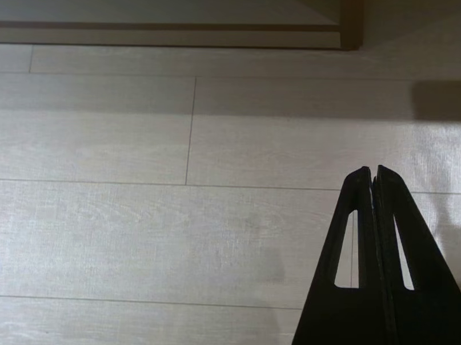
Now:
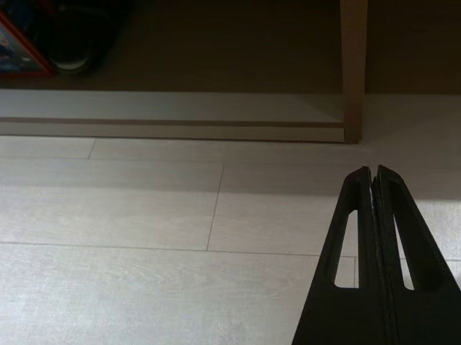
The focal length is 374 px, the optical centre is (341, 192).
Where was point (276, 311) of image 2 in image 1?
[268, 251]
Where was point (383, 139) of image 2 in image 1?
[388, 45]
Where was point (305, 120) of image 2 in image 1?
[291, 22]
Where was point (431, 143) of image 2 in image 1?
[447, 49]
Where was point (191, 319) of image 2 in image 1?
[176, 260]
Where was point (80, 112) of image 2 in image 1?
[0, 10]
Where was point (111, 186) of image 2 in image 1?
[64, 108]
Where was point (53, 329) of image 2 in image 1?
[31, 271]
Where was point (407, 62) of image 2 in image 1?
out of view
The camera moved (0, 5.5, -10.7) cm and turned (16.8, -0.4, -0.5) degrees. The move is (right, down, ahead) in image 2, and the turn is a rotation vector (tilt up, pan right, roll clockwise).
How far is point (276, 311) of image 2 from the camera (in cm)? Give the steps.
Match in image 1: (268, 251)
Lens distortion: small
With the camera's turn undone = (268, 251) rotated by (-16.8, 0.4, 0.5) degrees = (263, 372)
Parallax in y = 372 - 311 = 61 px
Pixels from centre = 372 - 192 = 180 px
Depth = (focal length * move down - pixels from centre * move ahead) / parallax = (374 * 5.5 - 180 * (-10.7)) / 61 = (2057 - (-1926)) / 61 = 3983 / 61 = 65.3 cm
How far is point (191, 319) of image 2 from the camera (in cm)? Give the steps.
Match in image 1: (176, 260)
Lens distortion: small
With the camera's turn undone = (176, 260) rotated by (-16.8, 0.4, 0.5) degrees = (161, 381)
Parallax in y = 381 - 319 = 62 px
Pixels from centre = 381 - 192 = 189 px
Depth = (focal length * move down - pixels from centre * move ahead) / parallax = (374 * 5.5 - 189 * (-10.7)) / 62 = (2057 - (-2022.3)) / 62 = 4079.3 / 62 = 65.8 cm
